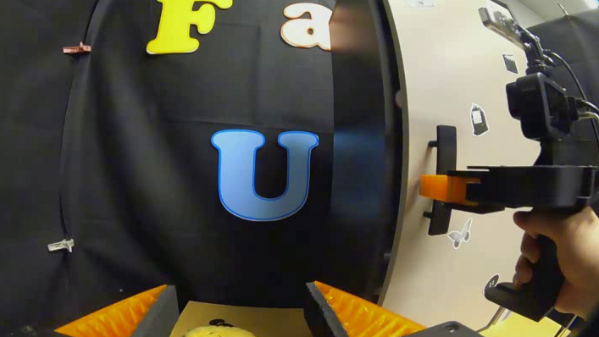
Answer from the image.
Is the spot at (44, 36) or is the spot at (107, 322) the farther one from the camera? Looking at the spot at (44, 36) and the spot at (107, 322), the one further back is the spot at (44, 36).
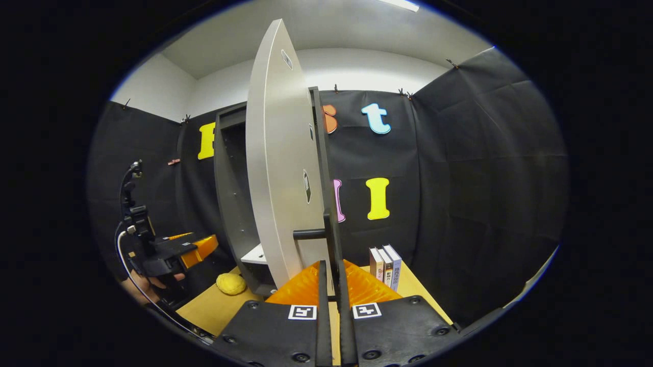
Is the spot at (438, 240) or is the spot at (239, 255) the farther one from the camera? Looking at the spot at (438, 240) and the spot at (239, 255), the one further back is the spot at (438, 240).
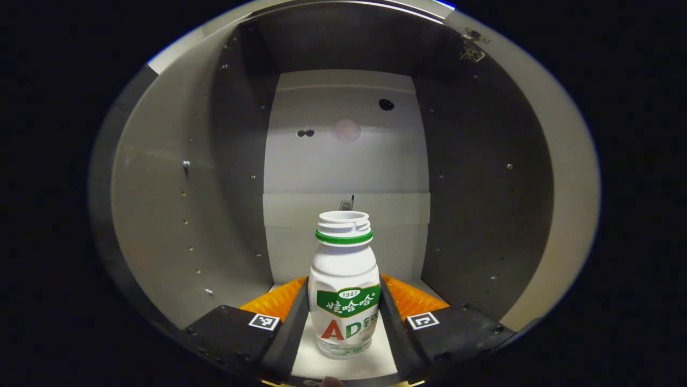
Is the spot at (239, 254) or is the bottle at pixel (343, 291) the farther one from the camera? Looking at the spot at (239, 254) and the bottle at pixel (343, 291), the one further back is the spot at (239, 254).
